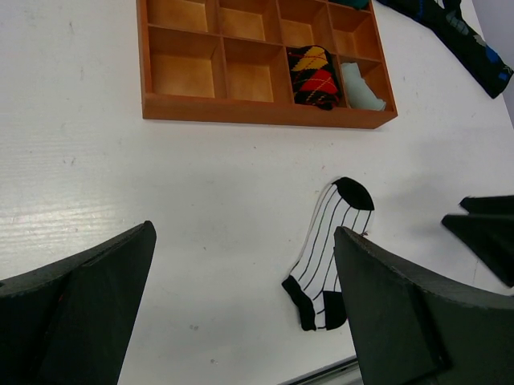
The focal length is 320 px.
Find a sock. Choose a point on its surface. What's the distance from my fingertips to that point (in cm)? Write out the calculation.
Where the fingertips would meet: at (243, 232), depth ≈ 14.9 cm
Sock: at (345, 204), depth ≈ 43.5 cm
Forward = object depth - fingertip depth = 43.5 - 14.9 = 28.6 cm
Right of the fingertips ≈ 13.0 cm
Down from the fingertips ≈ -0.4 cm
Total distance = sqrt(forward^2 + right^2 + down^2) = sqrt(28.6^2 + 13.0^2 + (-0.4)^2) = 31.4 cm
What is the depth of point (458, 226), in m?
0.304
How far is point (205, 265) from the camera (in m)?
0.349
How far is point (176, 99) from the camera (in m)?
0.327
